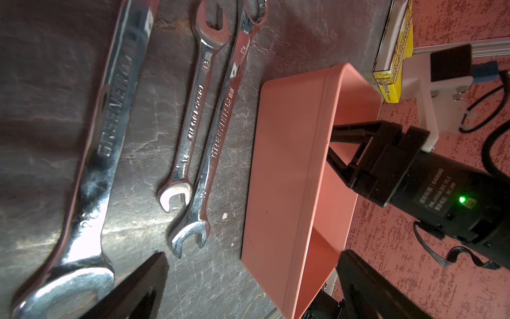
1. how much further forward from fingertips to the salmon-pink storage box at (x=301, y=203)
5.9 cm
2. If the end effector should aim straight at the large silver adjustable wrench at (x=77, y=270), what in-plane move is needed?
10.9 cm to the left, 2.0 cm down
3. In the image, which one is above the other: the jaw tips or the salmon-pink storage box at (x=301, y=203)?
the salmon-pink storage box at (x=301, y=203)
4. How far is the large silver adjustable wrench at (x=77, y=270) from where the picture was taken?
11.0 cm
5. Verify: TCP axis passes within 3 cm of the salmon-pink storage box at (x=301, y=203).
nope
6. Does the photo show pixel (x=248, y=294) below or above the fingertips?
below
